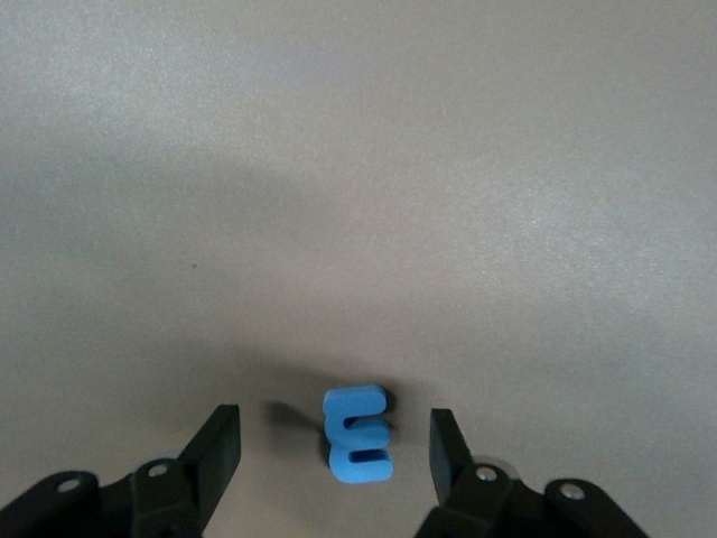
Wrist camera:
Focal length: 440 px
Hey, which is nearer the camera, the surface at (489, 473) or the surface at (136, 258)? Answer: The surface at (489, 473)
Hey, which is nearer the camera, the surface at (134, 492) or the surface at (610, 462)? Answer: The surface at (134, 492)
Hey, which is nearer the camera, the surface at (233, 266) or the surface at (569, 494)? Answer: The surface at (569, 494)
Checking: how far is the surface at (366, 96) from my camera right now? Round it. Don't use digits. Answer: Six inches
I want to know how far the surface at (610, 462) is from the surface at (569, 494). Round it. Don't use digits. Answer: Four inches
